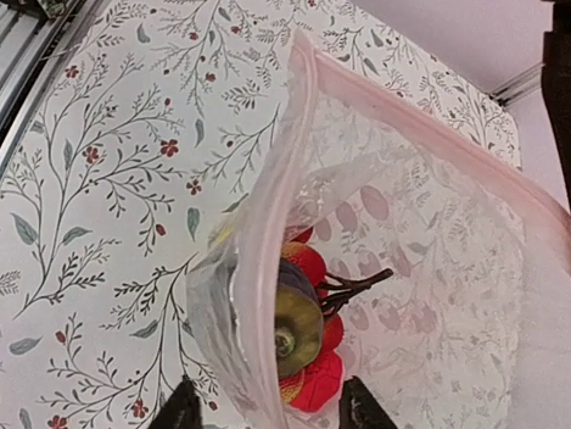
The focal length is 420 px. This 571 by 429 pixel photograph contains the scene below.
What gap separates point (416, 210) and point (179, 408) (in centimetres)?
48.1

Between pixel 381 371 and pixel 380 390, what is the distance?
0.023m

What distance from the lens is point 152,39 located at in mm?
408

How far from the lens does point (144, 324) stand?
0.340 metres

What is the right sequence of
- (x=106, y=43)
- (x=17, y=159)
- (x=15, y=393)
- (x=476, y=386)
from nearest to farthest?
(x=15, y=393) < (x=17, y=159) < (x=106, y=43) < (x=476, y=386)

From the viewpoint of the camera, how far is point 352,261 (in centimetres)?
45.4

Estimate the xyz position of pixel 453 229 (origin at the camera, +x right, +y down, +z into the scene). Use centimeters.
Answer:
(23.3, 2.3, 54.4)

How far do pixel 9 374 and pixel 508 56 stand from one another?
0.866 metres

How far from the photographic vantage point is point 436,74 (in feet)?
2.048

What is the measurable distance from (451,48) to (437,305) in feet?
1.538

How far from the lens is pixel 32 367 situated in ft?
0.937

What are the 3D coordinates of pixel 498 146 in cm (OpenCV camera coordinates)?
(37.4, -11.2, 65.6)

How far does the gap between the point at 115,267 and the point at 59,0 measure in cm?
28.9

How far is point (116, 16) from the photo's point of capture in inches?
15.51

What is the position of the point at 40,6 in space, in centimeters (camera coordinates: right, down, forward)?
(-25.6, -21.4, 34.2)

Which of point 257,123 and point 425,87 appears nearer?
point 257,123

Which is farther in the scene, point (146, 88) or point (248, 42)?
point (248, 42)

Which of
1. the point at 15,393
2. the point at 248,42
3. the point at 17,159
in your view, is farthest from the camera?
the point at 248,42

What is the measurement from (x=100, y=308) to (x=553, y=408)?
1.957 feet

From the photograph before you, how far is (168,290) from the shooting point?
35.7 cm

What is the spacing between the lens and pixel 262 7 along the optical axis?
48.9 cm

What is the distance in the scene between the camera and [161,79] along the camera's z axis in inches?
15.83

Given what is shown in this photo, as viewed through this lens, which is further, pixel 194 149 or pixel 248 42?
pixel 248 42
